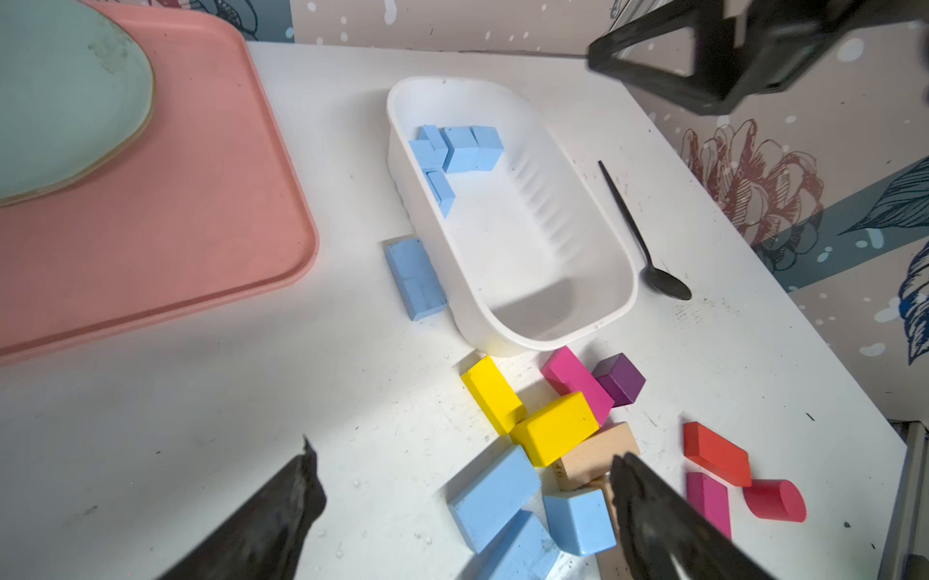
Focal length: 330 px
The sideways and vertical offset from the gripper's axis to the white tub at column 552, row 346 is 5.9 cm right and 4.3 cm down.
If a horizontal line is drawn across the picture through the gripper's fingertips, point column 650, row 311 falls above it.
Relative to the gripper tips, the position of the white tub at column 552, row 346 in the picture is higher.
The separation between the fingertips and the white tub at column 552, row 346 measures 13.3 cm.
